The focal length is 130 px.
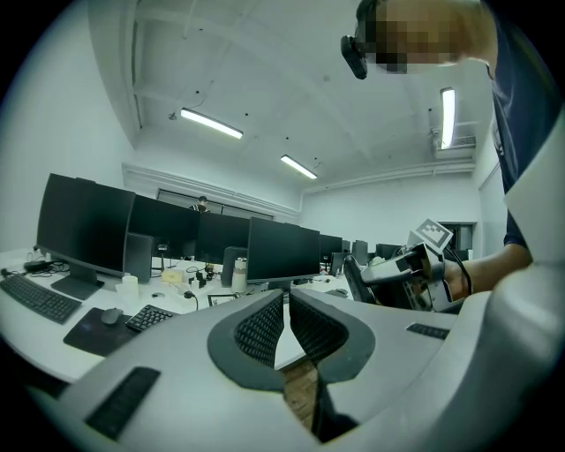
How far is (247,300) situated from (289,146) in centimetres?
379.4

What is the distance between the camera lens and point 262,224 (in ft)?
2.24

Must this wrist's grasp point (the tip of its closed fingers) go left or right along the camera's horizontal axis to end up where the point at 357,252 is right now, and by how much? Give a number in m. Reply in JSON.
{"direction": "right", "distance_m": 0.928}

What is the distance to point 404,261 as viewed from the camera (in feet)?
0.51

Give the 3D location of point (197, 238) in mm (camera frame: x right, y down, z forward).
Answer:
(-620, 100, 865)

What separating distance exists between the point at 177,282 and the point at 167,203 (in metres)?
0.51

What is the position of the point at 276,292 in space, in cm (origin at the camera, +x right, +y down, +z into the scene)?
(-0.5, 5.3, 9.8)

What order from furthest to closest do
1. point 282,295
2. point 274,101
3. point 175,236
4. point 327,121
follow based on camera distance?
point 327,121 > point 274,101 > point 175,236 > point 282,295

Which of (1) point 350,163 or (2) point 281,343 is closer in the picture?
(2) point 281,343

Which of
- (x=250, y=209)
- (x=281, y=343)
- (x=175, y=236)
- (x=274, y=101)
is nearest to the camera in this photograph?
(x=281, y=343)

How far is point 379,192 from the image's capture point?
3.08m

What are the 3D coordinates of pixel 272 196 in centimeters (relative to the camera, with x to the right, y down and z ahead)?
(-35.1, -93.3, 427.1)

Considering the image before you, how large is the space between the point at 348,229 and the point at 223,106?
4257mm

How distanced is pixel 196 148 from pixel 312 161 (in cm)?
324.8

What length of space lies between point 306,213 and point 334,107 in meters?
3.37

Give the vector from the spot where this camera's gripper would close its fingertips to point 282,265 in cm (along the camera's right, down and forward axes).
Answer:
(-1.4, 16.9, 60.6)

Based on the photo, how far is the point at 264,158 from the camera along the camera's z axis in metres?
3.72

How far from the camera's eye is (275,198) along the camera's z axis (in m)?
4.37

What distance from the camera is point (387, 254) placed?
243.8cm

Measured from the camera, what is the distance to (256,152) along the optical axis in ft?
11.36

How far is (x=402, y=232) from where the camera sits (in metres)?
2.54

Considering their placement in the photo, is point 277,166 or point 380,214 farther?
point 277,166

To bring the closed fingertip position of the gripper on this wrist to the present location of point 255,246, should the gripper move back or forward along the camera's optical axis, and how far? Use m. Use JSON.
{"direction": "forward", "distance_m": 0.529}

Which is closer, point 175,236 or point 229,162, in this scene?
point 175,236

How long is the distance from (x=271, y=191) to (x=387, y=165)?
346.2 centimetres

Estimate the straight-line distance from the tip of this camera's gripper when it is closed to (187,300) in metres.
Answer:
0.65

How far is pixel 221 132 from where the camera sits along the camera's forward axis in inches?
106.72
